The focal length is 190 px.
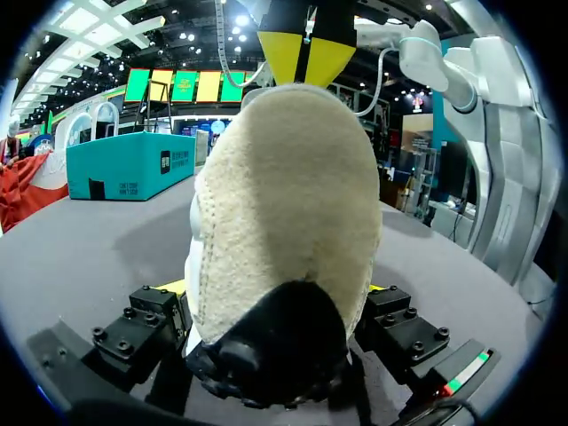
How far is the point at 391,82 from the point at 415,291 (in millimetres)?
5752

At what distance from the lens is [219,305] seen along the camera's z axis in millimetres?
49

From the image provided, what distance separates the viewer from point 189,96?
4770 mm

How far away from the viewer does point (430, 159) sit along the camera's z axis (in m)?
1.57

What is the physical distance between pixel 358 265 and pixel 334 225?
0.02 m

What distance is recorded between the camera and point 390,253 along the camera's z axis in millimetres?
214

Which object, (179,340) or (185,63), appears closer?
(179,340)

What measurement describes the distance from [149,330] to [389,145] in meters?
2.99

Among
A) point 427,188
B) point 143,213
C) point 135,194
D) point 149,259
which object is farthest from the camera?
point 427,188

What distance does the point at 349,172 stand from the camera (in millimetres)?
52

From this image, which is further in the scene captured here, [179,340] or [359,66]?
[359,66]

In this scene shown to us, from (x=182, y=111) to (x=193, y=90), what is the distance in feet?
2.53

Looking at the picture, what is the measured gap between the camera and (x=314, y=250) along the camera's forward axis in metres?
0.05

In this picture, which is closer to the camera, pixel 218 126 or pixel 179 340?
pixel 179 340

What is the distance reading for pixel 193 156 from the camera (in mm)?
609

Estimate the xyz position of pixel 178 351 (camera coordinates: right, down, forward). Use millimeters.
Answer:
(-45, 62, 58)

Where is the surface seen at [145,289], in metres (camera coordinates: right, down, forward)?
(-0.060, 0.035, 0.065)

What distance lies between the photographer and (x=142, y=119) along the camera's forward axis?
7.048ft

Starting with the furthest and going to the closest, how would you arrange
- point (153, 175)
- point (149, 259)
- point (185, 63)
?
point (185, 63), point (153, 175), point (149, 259)

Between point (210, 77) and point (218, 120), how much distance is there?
63.58 inches

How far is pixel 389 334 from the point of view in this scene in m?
0.05

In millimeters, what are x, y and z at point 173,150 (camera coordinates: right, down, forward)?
(-279, -166, 425)

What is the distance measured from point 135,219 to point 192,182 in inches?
11.86
